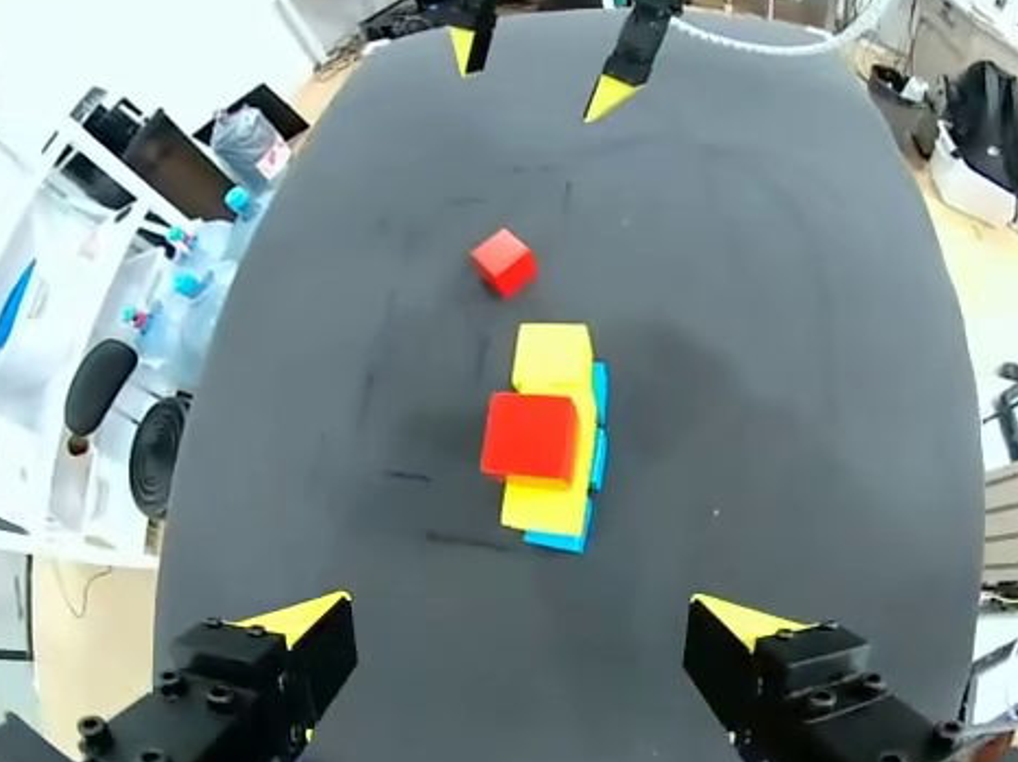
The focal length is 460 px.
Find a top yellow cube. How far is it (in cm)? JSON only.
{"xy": [551, 348], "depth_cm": 20.1}
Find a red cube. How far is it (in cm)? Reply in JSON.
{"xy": [503, 258], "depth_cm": 29.3}
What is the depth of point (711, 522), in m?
0.248
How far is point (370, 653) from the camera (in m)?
0.270
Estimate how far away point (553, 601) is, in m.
0.257
